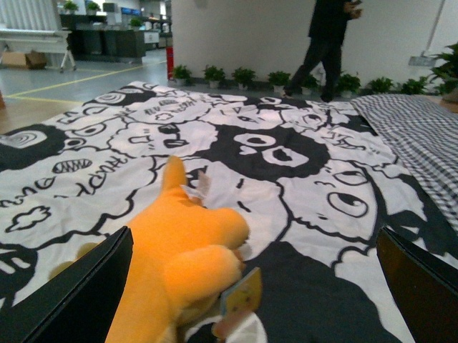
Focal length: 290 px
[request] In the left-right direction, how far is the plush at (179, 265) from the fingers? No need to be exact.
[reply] 5 centimetres to the left.
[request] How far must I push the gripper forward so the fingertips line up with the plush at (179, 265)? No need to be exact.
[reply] About 11 centimetres.
